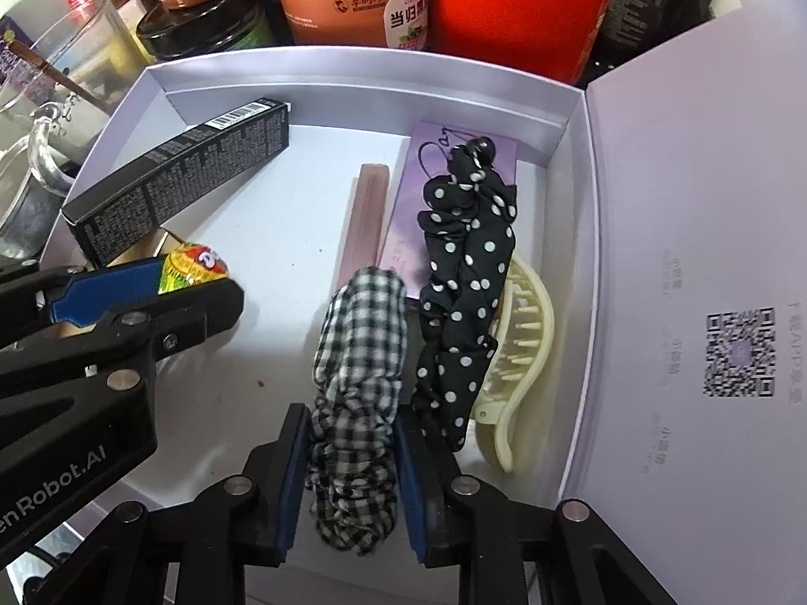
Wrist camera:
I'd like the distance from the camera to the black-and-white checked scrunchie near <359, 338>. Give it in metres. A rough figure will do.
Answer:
approx. 0.12 m
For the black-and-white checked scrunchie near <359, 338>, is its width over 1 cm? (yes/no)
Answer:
yes
